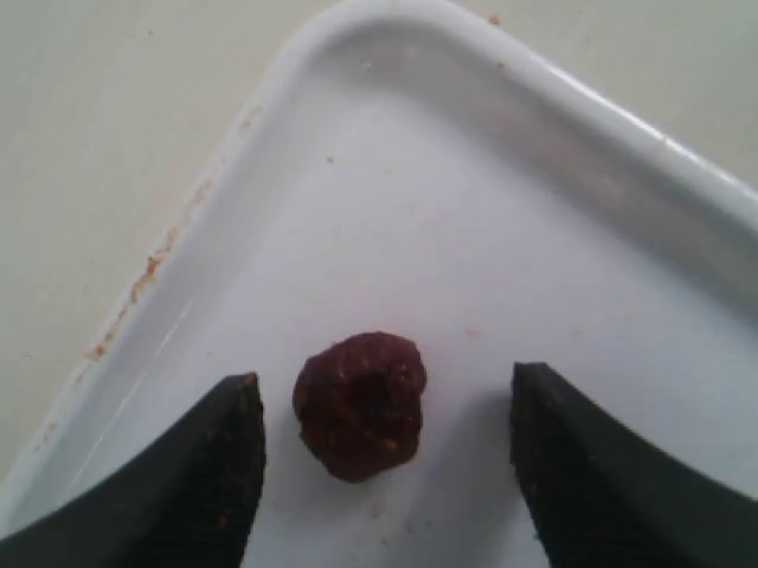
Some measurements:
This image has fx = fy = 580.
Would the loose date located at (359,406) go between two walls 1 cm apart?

no

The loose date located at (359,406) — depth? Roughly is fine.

It's about 12 cm away.

